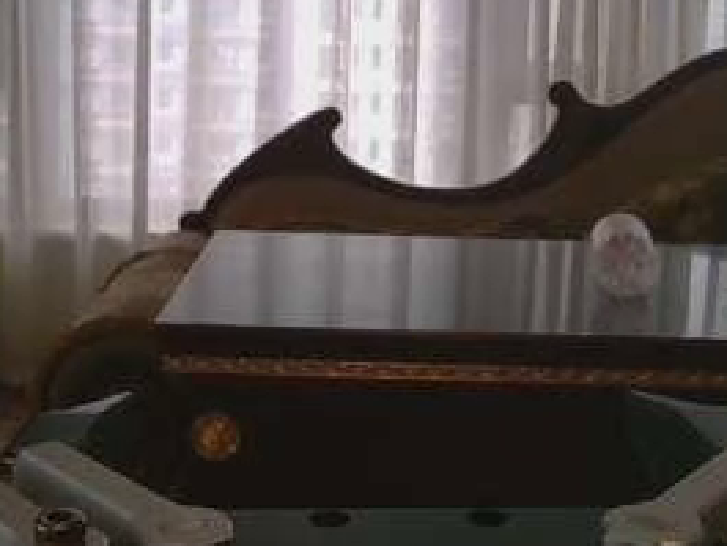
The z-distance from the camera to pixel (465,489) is 944 mm.
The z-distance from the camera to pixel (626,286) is 1057 mm.
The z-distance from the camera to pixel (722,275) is 1186 mm.
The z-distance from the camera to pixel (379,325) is 936 mm.
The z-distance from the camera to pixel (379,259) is 1196 mm.
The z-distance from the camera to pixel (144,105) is 3038 mm.
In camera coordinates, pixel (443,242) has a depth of 1291 mm.
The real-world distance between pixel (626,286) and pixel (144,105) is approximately 2222 mm.
